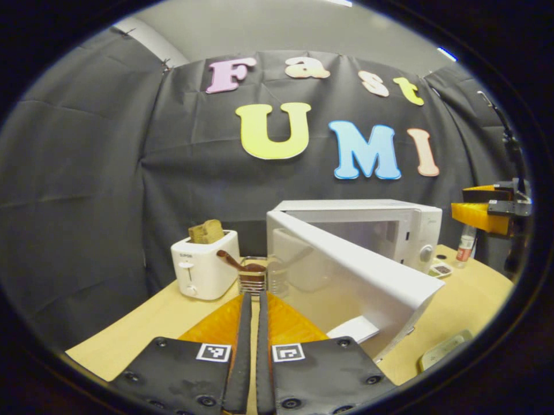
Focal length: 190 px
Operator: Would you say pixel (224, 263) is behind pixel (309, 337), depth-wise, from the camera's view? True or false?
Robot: True.
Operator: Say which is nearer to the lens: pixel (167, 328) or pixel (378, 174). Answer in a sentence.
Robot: Pixel (167, 328) is closest.
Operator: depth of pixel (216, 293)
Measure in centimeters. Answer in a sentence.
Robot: Pixel (216, 293) sits about 43.2 centimeters away.
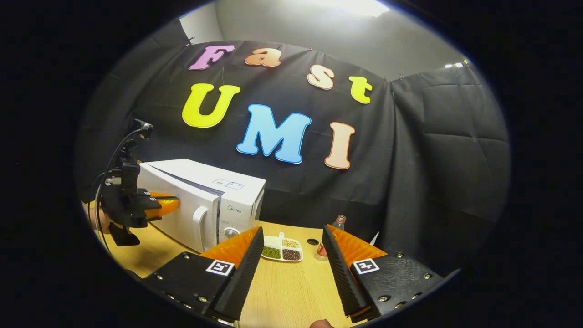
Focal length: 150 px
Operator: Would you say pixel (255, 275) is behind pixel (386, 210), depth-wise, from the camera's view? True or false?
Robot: False.
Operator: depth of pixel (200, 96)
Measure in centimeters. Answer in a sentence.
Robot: Pixel (200, 96) sits about 63.6 centimeters away.
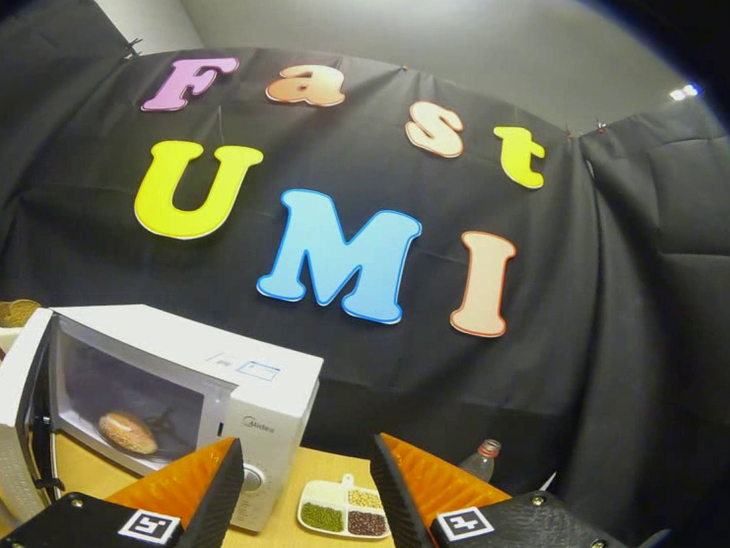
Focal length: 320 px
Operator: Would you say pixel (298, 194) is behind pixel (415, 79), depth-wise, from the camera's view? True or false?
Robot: False.
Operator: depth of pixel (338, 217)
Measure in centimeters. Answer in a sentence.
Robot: Pixel (338, 217) sits about 75.7 centimeters away.
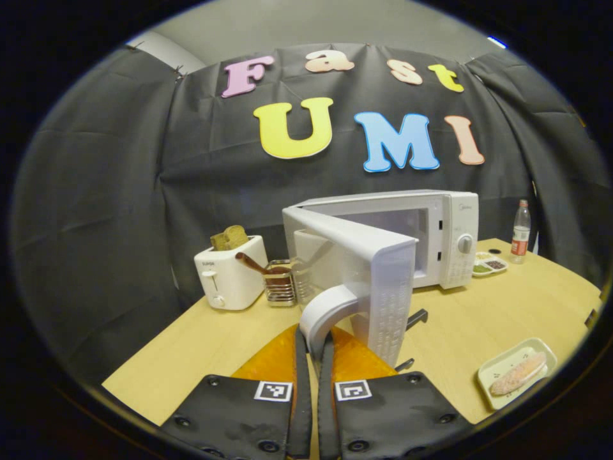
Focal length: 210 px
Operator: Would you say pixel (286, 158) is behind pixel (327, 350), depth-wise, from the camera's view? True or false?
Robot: True.
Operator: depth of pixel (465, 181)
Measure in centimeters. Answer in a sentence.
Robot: Pixel (465, 181) sits about 75.7 centimeters away.
